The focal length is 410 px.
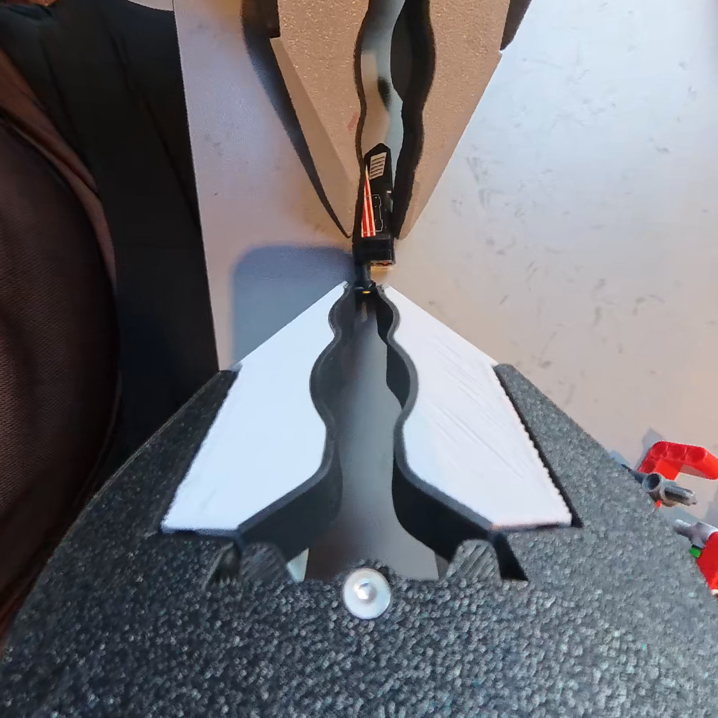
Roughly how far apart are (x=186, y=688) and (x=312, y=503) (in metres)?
0.03

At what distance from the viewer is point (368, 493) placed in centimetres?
14.9

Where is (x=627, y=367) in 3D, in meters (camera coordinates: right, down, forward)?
(0.105, 0.003, 0.157)

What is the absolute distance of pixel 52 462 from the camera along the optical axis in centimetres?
19.0

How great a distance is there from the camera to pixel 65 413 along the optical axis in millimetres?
192

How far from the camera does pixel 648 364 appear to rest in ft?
0.52

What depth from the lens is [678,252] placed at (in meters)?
0.16

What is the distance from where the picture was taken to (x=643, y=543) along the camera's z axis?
62mm

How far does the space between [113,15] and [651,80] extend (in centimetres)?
33.0

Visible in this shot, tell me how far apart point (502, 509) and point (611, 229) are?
0.14 metres

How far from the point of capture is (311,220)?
155 mm

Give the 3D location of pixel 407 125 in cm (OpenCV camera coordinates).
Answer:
(1.6, -7.7, 13.0)

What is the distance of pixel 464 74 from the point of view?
11.5 centimetres

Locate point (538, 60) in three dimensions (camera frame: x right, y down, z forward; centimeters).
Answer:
(7.7, -12.7, 16.4)

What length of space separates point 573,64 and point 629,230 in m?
0.08

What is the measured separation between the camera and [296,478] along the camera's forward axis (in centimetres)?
7.2

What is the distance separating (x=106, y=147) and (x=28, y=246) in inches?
3.83

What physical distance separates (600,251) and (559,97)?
6.8 cm
